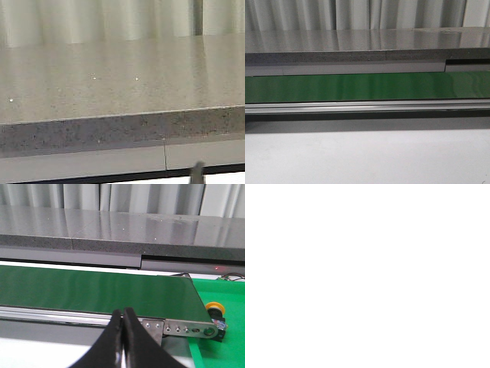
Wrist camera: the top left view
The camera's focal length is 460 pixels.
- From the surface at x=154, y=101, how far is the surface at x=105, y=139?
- 8.7 centimeters.
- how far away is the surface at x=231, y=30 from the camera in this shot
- 123.7 centimeters.
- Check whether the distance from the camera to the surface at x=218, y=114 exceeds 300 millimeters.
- Yes.
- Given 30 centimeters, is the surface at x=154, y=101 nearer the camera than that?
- No.
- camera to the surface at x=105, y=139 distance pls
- 61.4 centimeters.
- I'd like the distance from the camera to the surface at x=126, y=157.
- 62.7 centimeters.
